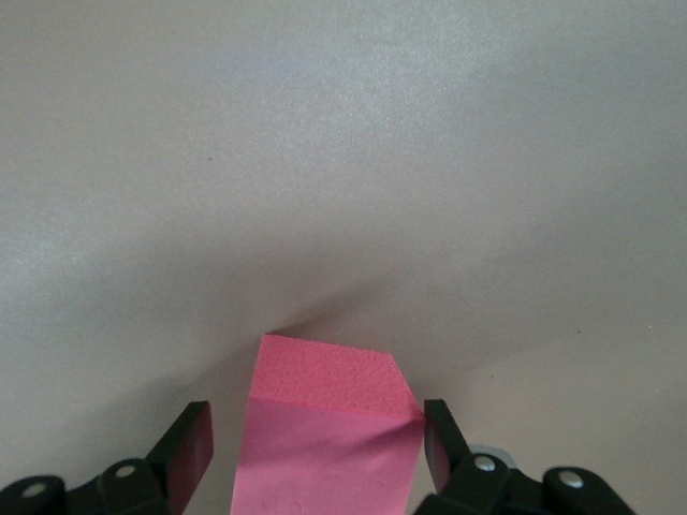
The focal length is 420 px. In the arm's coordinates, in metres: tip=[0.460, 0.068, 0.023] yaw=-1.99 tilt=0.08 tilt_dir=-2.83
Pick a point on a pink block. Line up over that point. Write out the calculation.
Pink block: at (327, 430)
Spot straight below the gripper: (318, 410)
Offset right in the image ~ 0.003 m
Offset up in the image ~ 0.008 m (measured parallel to the ground, though from here the point appears below the landing spot)
Image right, in the arm's axes = (cos(yaw), sin(yaw)) = (cos(-1.99), sin(-1.99)) = (-0.407, -0.913)
Image up, in the arm's axes = (-sin(yaw), cos(yaw)) = (0.913, -0.407)
Move = offset right * image right + offset up * image up = 0.003 * (-0.407, -0.913) + 0.008 * (0.913, -0.407) = (0.006, -0.006) m
Target = tip + move = (0.460, 0.068) + (0.006, -0.006) = (0.466, 0.062) m
Length of the move = sqrt(0.006**2 + (-0.006)**2) = 0.008 m
Lined up to begin with (within 0.02 m)? 0.008 < 0.02, so yes
